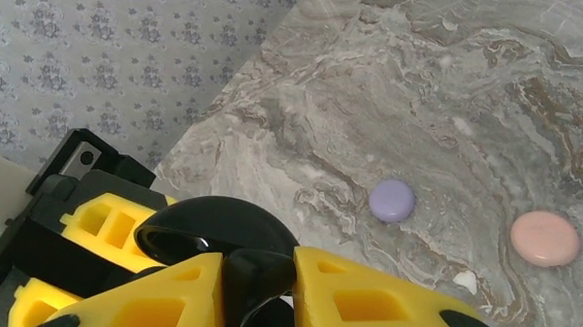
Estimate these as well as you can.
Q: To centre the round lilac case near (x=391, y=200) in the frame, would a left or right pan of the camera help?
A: right
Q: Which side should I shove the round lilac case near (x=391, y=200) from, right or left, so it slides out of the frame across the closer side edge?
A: left
